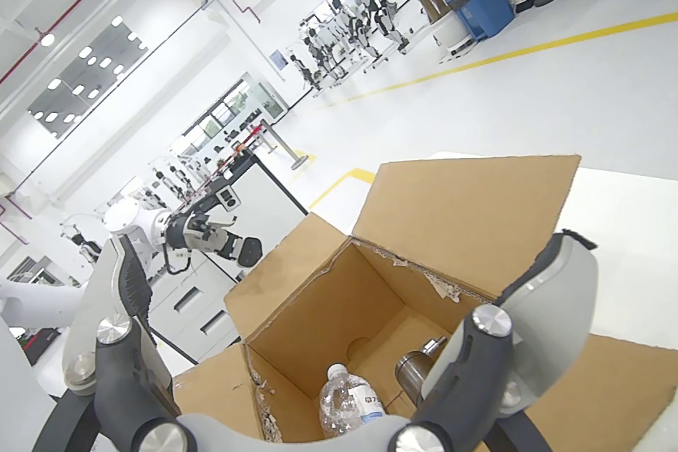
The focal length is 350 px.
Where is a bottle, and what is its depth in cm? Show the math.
Position in the image: (348, 403)
Endpoints: (320, 408), (369, 384)
Span in pixels = √((369 - 320)² + (408 - 384)²) = 55 px
True span ≈ 7.4 cm
Depth = focal length × true span / span in pixels = 350 × 7.4 / 55 = 47.1 cm
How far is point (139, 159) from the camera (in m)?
5.69
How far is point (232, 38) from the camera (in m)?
5.77
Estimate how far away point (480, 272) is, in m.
0.29
